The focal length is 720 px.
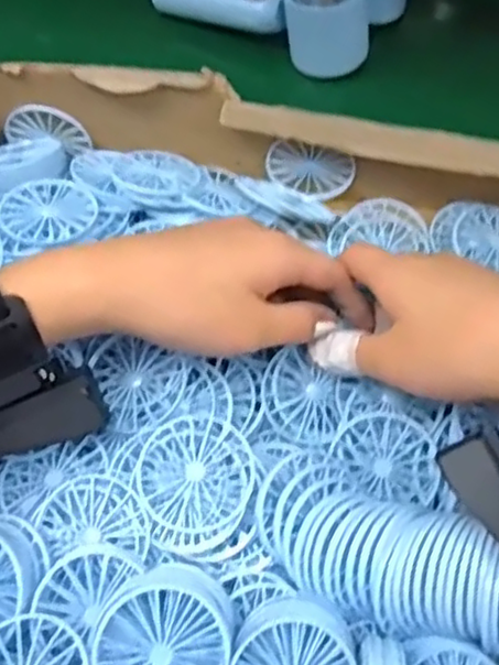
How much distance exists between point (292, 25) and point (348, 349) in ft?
0.860

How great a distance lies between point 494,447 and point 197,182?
0.220 meters

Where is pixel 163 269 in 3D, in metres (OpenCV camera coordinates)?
(-0.035, -0.026, 0.293)

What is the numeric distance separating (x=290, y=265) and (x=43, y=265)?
0.355 feet

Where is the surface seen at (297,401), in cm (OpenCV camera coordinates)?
(2.4, 3.3, 35.2)

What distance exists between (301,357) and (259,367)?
2.2 centimetres

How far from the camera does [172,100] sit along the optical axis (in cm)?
38.7

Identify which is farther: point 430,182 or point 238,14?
point 238,14

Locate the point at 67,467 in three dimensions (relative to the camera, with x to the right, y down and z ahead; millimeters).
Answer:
(-83, 62, 331)

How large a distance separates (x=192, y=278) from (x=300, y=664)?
0.513ft

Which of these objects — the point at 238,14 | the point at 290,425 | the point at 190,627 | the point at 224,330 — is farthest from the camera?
the point at 238,14

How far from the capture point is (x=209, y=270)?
11.77 inches

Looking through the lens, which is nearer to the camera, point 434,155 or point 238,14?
point 434,155

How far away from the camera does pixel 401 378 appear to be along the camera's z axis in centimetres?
30.1

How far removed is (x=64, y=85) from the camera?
15.54 inches

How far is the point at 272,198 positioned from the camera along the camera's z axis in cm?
40.4

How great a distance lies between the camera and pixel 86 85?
0.393 metres

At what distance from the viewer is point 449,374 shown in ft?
0.914

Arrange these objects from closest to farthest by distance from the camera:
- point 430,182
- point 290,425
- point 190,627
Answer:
point 190,627
point 290,425
point 430,182

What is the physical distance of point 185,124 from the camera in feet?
1.316

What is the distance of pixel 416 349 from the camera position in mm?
291

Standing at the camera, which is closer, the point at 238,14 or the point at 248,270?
the point at 248,270

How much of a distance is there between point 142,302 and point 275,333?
0.210 feet
